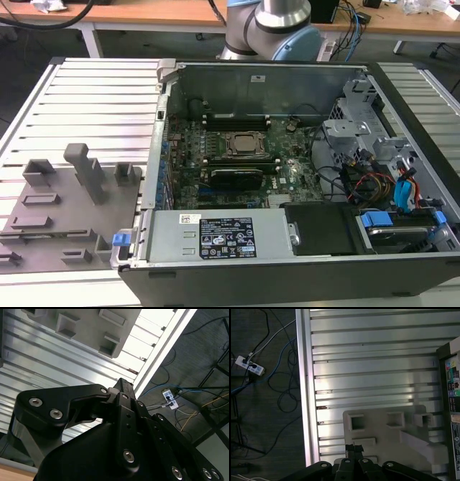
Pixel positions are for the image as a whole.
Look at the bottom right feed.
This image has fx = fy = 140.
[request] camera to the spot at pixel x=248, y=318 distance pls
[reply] 120.5 cm or so.
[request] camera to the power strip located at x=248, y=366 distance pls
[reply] 114.8 cm or so.
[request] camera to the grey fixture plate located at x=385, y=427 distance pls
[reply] 35.7 cm or so.
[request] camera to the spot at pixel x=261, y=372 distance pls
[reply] 116.5 cm or so.
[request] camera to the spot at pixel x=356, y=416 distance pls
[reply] 32.2 cm or so.
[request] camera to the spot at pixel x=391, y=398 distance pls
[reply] 36.8 cm or so.
